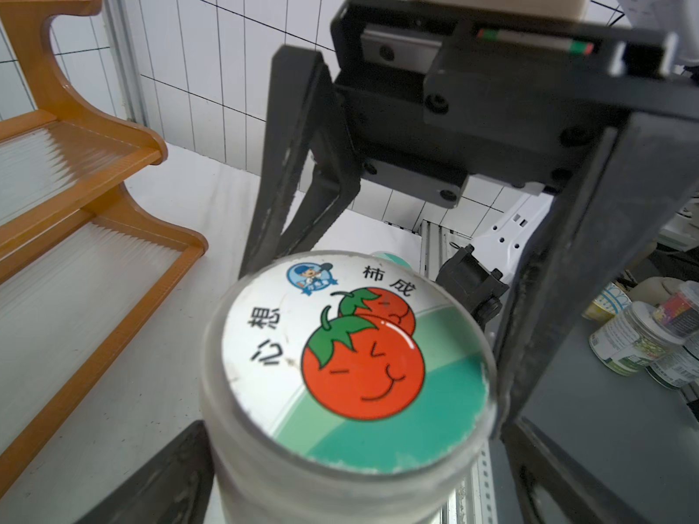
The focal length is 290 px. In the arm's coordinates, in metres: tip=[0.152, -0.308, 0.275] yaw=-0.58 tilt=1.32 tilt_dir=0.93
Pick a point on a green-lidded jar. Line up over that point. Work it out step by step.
Green-lidded jar: pixel (347, 363)
Where the gripper would land: (352, 429)
Gap right in the image ≈ -0.009 m
Gap up in the image ≈ 0.003 m
Image right, in the arm's axes = (cos(yaw), sin(yaw)) = (cos(-0.58), sin(-0.58)) = (0.836, -0.548)
Image up, in the arm's axes = (-sin(yaw), cos(yaw)) = (0.548, 0.836)
Move = gap right × image right + gap up × image up = -0.009 × (0.836, -0.548) + 0.003 × (0.548, 0.836) = (-0.006, 0.007) m
New position = tip + move = (0.152, -0.308) + (-0.006, 0.007) = (0.146, -0.301) m
Length of the move = √((-0.006)² + 0.007²) = 0.009 m
Lined up before moving (within 0.02 m)? 0.009 < 0.02, so yes
